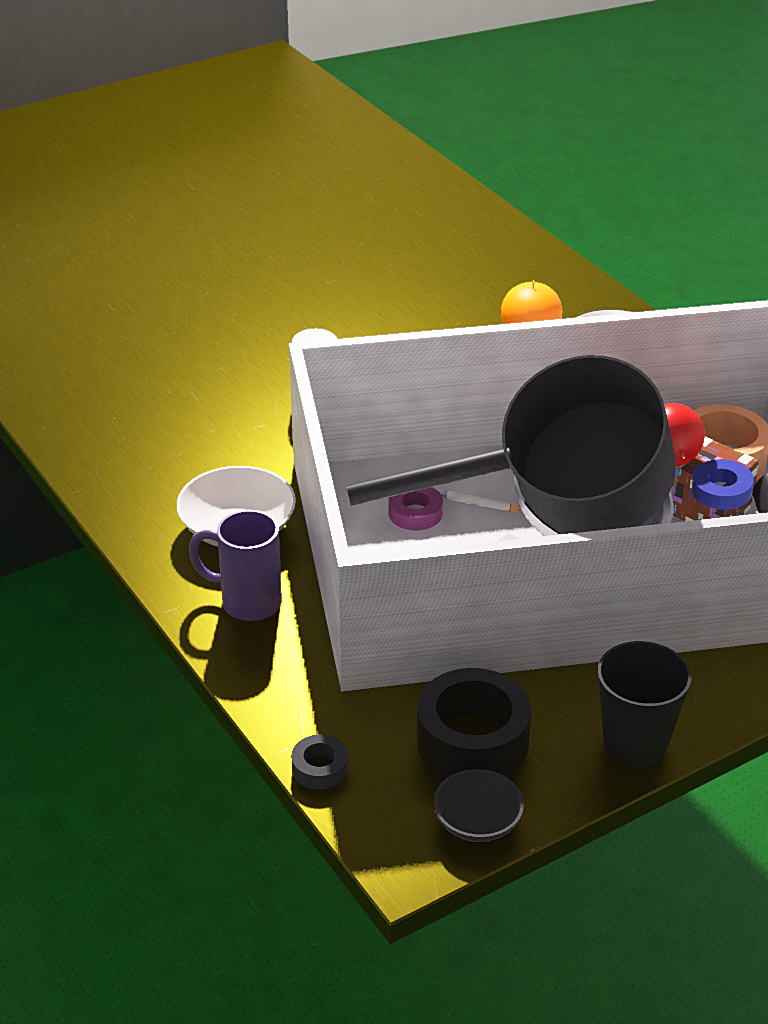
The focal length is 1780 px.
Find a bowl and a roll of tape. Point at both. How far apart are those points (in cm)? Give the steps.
Bowl: pixel (478, 805), depth ≈ 171.4 cm
Roll of tape: pixel (473, 700), depth ≈ 180.3 cm
Offset in the image plane ≈ 9.2 cm
Depth offset = 180.3 - 171.4 = 8.9 cm
Distance = sqrt(offset in the image plane^2 + depth offset^2) = sqrt(9.2^2 + 8.9^2) = 12.8 cm
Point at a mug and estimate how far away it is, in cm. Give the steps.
Position in the image: (245, 563)
Edges: (232, 513), (237, 618)
Apparent span = sqrt((237 - 232)^2 + (618 - 513)^2) = 105 px
Physical span ≈ 11.5 cm
Depth = focal length * physical span / apparent span = 1780 * 11.5 / 105 = 195.0 cm
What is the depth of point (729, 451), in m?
2.043
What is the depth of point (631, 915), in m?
2.785
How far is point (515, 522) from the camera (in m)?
2.053
